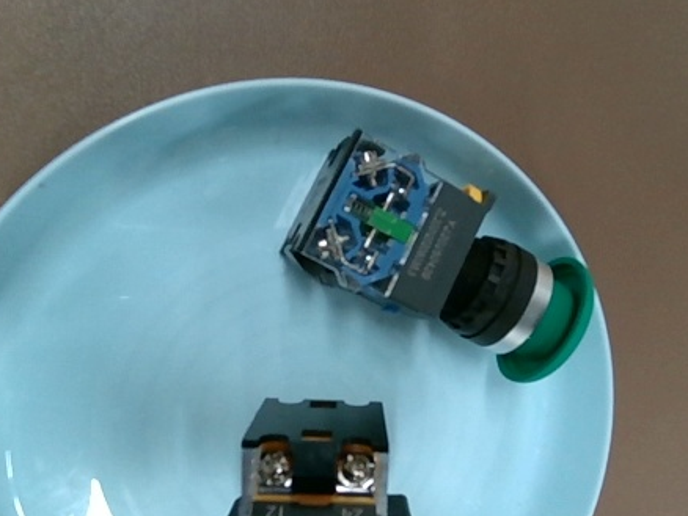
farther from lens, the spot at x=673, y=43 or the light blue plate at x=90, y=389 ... The spot at x=673, y=43.
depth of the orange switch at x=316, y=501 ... 118 mm.
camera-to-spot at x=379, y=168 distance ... 148 mm.
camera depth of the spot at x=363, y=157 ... 147 mm.
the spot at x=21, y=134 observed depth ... 151 mm.
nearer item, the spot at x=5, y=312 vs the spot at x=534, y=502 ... The spot at x=5, y=312.
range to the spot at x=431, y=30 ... 179 mm.
